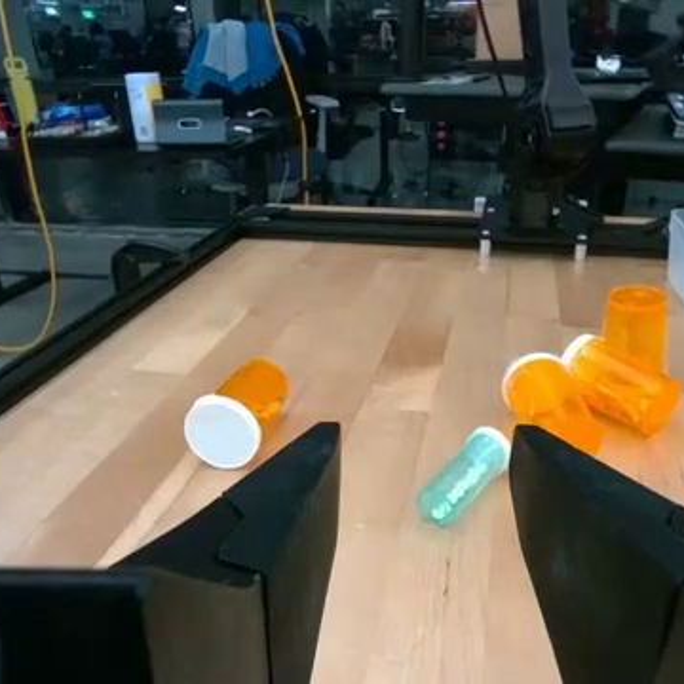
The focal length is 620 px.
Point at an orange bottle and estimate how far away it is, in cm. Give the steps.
Pixel: (629, 392)
Endpoints: (562, 355), (669, 413)
Span in the image = sqrt((669 - 562)**2 + (413 - 355)**2) = 122 px
True span ~ 7.6 cm
Distance from the camera = focal length * true span / span in the image = 620 * 7.6 / 122 = 38.6 cm
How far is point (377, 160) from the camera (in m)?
3.301
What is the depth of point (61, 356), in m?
0.483
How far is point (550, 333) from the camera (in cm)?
52.9
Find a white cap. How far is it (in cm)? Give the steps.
Pixel: (221, 424)
Endpoints: (190, 411), (253, 453)
Span in the image = sqrt((253 - 190)**2 + (453 - 411)**2) = 76 px
True span ~ 4.4 cm
Distance from the camera = focal length * true span / span in the image = 620 * 4.4 / 76 = 35.9 cm
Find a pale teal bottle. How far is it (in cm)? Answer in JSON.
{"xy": [477, 464], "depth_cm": 33.3}
